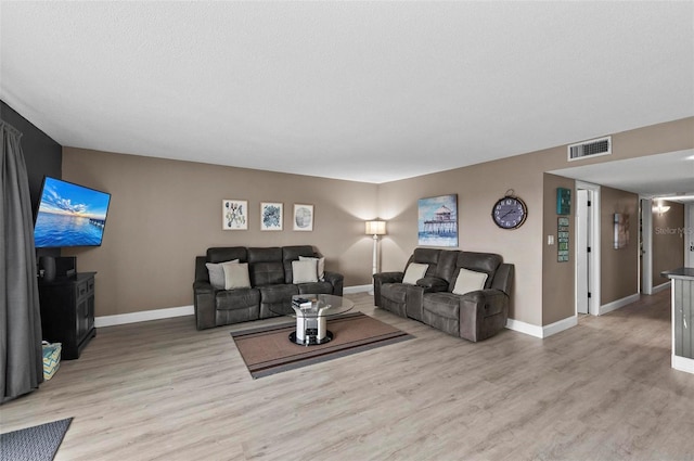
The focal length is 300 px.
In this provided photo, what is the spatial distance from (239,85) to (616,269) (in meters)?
6.61

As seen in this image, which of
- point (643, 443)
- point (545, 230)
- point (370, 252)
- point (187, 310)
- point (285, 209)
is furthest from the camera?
point (370, 252)

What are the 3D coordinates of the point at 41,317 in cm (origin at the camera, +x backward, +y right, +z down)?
(-298, -304, 86)

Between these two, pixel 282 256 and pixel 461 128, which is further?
pixel 282 256

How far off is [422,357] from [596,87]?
2822 mm

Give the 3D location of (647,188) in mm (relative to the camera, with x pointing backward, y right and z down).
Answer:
(-5184, 5222, -734)

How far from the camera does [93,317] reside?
12.6 feet

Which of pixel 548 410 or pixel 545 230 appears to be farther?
pixel 545 230

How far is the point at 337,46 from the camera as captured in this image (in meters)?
1.74

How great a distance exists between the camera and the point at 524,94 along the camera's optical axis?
7.68 feet

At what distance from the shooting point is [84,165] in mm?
4066

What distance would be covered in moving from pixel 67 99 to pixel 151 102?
26.5 inches

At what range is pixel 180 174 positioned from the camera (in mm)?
4684

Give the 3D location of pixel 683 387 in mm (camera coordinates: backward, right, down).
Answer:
(-2648, 2985, 1394)

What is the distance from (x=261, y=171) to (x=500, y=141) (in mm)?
3816

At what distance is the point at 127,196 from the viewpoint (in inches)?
170

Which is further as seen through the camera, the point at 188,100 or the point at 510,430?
the point at 188,100

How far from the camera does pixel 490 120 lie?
9.53ft

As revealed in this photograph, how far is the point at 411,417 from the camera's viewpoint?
7.22 feet

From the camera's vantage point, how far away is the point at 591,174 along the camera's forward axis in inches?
156

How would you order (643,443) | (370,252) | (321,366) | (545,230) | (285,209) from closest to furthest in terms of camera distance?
(643,443)
(321,366)
(545,230)
(285,209)
(370,252)

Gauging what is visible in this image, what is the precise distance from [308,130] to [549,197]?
3.25 meters

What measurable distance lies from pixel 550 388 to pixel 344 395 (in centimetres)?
180
